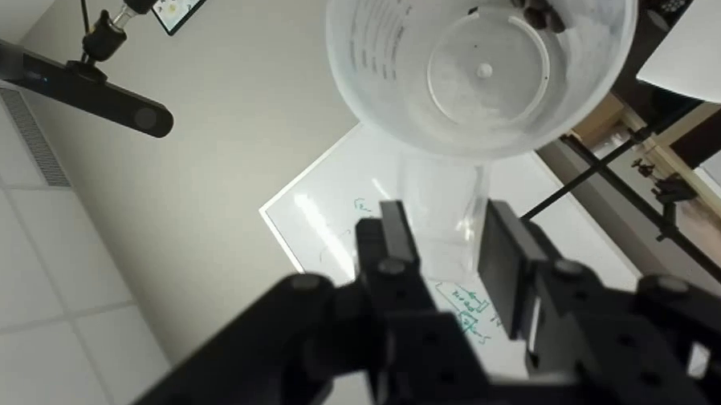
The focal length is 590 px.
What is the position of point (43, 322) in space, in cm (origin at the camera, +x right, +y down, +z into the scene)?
(-124.8, 47.5, 228.8)

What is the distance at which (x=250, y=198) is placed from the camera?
2.722 metres

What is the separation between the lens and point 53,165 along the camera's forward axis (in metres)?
2.901

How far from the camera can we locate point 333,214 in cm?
262.7

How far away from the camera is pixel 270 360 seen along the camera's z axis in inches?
3.90

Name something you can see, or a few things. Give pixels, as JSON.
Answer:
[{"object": "clear plastic measuring jug", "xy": [482, 61]}]

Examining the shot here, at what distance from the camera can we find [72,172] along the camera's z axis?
9.926 ft

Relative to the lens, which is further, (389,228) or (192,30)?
(192,30)

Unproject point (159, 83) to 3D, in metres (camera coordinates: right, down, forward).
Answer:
(-1.007, -0.595, 2.877)

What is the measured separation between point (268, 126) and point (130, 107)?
218.5cm

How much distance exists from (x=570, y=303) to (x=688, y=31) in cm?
132.9

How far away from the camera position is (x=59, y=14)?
2.964 m

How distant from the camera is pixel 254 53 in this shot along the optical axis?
107.28 inches

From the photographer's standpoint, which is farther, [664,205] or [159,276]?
[159,276]

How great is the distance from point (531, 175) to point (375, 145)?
26.76 inches

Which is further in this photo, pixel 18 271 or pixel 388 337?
pixel 18 271

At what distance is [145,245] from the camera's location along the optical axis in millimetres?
2881

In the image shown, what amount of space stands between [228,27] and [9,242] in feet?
4.446
